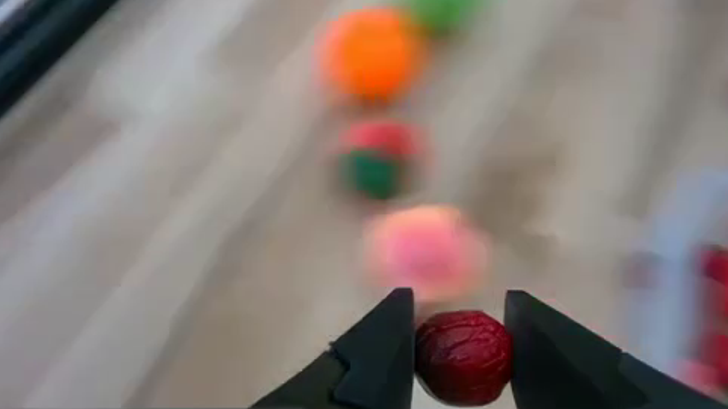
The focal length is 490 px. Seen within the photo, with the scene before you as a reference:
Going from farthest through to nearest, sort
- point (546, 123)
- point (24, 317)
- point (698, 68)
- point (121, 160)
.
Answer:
1. point (698, 68)
2. point (546, 123)
3. point (121, 160)
4. point (24, 317)

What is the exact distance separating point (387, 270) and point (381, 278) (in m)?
0.03

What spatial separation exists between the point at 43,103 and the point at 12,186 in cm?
4.6

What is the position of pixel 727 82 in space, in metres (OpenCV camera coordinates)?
(0.274, -0.093, 0.344)

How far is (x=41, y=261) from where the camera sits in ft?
0.81

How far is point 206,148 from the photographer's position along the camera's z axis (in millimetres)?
275

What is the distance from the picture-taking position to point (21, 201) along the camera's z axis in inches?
10.03

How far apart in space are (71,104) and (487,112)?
23.2 cm

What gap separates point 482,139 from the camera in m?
0.30

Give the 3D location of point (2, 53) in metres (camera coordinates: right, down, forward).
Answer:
(-0.176, -0.074, 0.261)

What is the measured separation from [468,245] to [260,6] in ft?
0.63

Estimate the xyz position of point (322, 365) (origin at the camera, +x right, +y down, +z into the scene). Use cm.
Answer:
(-0.6, 2.3, 7.0)

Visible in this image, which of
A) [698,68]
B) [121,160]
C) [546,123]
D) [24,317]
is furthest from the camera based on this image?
[698,68]

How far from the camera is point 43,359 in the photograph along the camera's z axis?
0.24 meters

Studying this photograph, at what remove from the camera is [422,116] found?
29.9 centimetres

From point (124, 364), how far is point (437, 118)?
21.3cm

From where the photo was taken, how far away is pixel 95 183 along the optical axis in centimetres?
26.2

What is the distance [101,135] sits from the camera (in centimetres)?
27.0

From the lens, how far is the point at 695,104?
13.12 inches

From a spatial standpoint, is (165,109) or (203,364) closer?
(203,364)

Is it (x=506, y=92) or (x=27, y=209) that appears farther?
(x=506, y=92)

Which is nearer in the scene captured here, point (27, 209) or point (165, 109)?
point (27, 209)

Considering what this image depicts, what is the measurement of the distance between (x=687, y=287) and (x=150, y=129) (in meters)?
0.33
